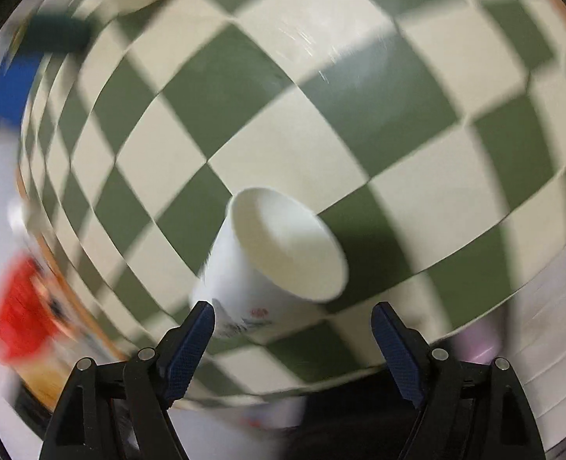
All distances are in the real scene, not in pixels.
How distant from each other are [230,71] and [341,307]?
20.3 cm

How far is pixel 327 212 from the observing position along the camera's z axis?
164 millimetres

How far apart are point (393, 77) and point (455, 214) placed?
4.07 inches

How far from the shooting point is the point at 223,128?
159 mm

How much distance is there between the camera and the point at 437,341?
0.581ft

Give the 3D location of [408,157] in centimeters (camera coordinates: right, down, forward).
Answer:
(8.1, -4.8, 13.7)

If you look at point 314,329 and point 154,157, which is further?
point 314,329

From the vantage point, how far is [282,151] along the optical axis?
0.156 m

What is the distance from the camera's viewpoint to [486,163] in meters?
0.120

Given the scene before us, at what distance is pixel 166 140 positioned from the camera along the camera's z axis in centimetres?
17.3

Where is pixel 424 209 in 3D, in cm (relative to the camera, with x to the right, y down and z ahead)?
(9.8, -1.5, 14.5)

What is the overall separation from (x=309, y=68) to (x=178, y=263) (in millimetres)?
199

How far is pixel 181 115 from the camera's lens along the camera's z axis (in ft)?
0.532

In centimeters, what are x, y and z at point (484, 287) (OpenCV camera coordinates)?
(17.3, 4.8, 14.8)

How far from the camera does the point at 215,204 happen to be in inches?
7.18

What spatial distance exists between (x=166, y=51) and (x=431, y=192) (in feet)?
0.773

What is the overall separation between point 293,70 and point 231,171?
0.085 meters

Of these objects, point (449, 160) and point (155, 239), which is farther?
point (155, 239)

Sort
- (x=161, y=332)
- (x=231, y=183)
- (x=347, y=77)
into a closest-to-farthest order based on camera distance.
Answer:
(x=347, y=77)
(x=231, y=183)
(x=161, y=332)

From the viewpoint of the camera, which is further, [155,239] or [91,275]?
[91,275]

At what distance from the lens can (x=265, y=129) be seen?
153mm

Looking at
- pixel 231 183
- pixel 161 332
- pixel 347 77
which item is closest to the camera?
pixel 347 77
